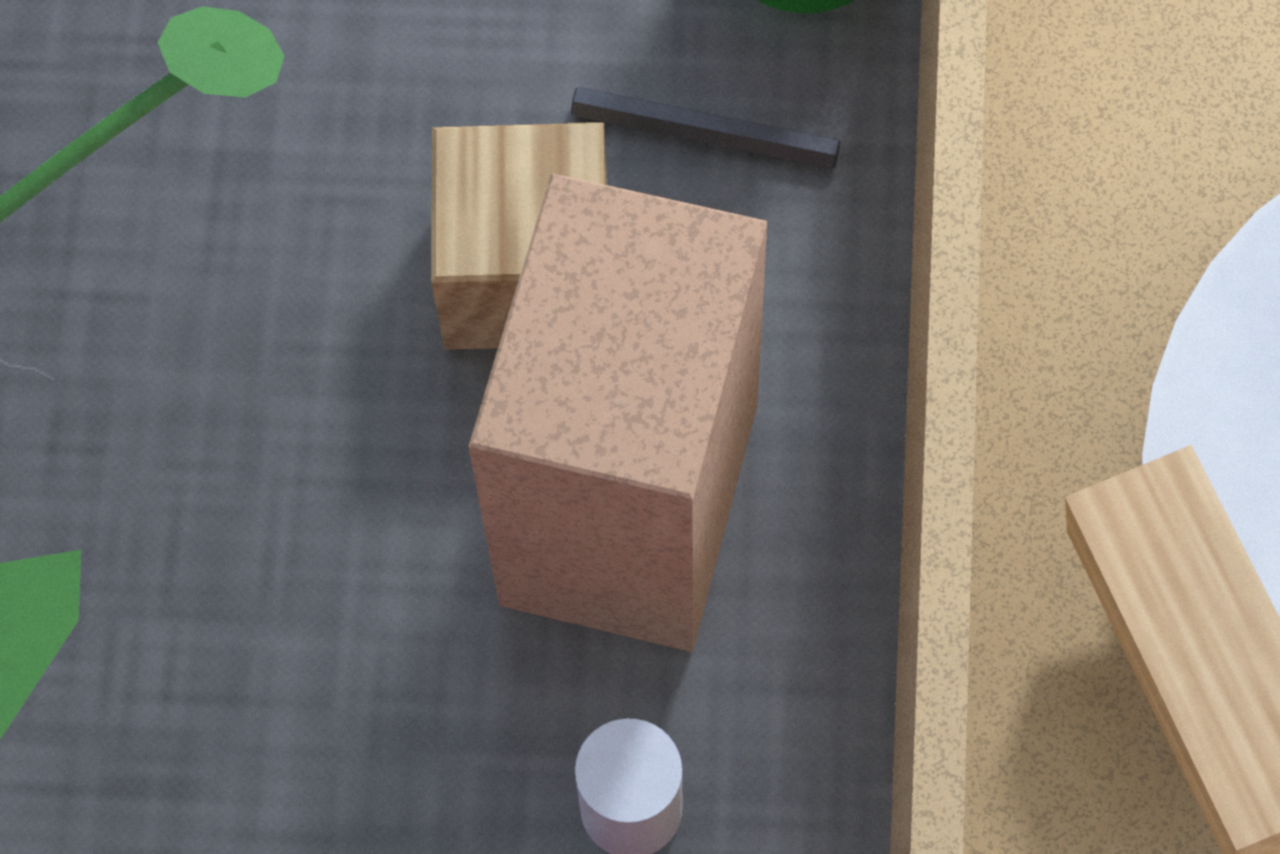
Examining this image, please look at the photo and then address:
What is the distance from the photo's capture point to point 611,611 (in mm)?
648

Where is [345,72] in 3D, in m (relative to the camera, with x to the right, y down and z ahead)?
(-0.073, -0.088, 0.720)

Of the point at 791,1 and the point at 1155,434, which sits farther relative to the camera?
the point at 791,1

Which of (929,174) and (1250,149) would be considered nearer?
(929,174)

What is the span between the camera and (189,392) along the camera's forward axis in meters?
0.688

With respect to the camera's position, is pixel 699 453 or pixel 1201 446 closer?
pixel 699 453

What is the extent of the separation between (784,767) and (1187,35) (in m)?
0.212

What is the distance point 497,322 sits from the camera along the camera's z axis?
26.61 inches

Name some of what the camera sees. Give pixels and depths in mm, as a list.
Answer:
- cap (629,787): 617 mm

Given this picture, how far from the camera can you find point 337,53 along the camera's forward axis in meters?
0.722

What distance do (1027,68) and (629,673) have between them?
0.599ft

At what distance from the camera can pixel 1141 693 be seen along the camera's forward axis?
652 mm

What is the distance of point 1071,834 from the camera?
2.101 ft

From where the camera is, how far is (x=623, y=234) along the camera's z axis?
0.591 m

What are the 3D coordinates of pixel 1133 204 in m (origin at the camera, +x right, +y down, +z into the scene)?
(0.119, -0.054, 0.699)

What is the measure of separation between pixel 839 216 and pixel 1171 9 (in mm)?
100

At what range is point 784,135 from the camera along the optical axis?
2.307 ft

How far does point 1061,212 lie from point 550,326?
0.554 feet
